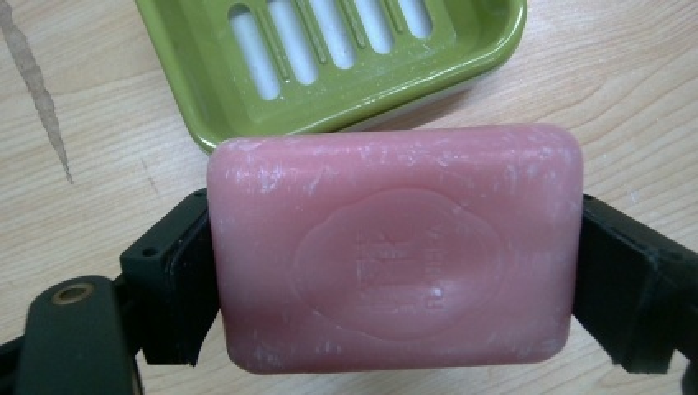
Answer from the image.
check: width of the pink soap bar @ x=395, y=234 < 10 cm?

yes

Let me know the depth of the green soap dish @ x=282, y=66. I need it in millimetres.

154 mm

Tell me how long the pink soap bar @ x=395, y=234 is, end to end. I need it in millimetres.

77 mm

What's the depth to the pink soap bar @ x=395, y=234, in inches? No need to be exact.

3 in

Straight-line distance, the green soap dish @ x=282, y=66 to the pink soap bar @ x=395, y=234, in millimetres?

111 mm

